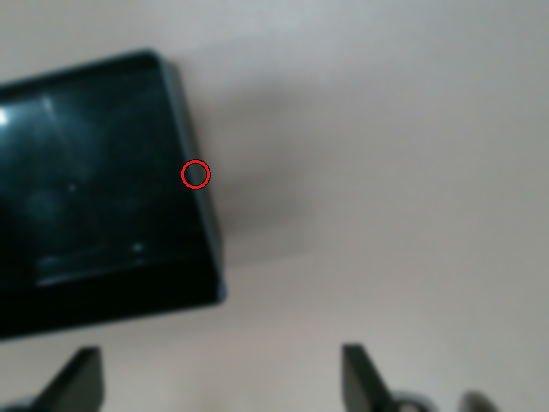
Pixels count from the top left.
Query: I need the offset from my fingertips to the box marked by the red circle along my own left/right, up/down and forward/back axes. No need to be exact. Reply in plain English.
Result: Looks like 1 inch to the left, 2 inches up and 8 inches forward.
